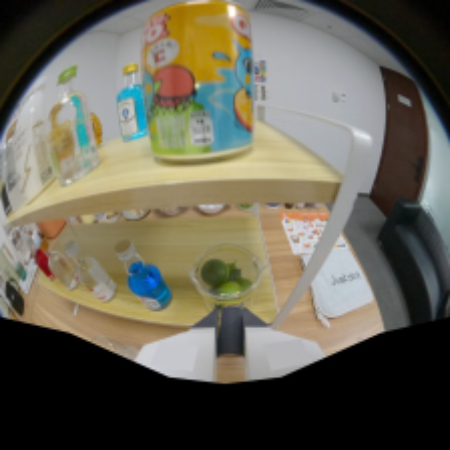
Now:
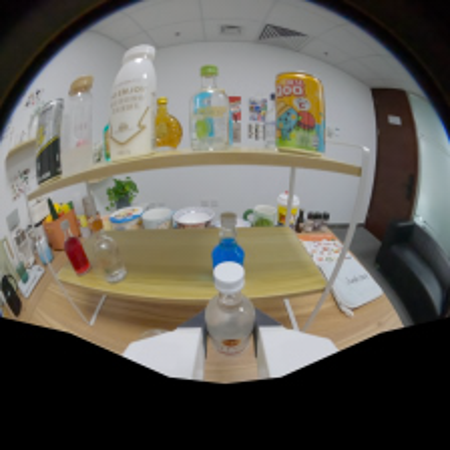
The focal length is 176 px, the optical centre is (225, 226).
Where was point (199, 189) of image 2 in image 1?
hidden
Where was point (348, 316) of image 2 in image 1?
[324, 326]
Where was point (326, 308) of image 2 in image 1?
[299, 312]
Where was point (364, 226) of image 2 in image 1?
[369, 196]
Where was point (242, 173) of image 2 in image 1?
hidden
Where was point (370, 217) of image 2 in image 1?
[376, 189]
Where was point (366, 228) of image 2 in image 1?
[372, 199]
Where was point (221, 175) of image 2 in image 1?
hidden
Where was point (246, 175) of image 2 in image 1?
hidden
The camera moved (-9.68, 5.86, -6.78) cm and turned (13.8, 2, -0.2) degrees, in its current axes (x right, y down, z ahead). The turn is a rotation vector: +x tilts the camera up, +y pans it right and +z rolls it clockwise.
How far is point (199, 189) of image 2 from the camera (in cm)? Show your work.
Same point in image 1: hidden, so can't triangulate
Estimated depth ≈ 200.6 cm
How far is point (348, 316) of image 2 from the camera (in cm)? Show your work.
Same point in image 1: (324, 326)
Lens distortion: too large to triangulate
Estimated depth ≈ 30.2 cm
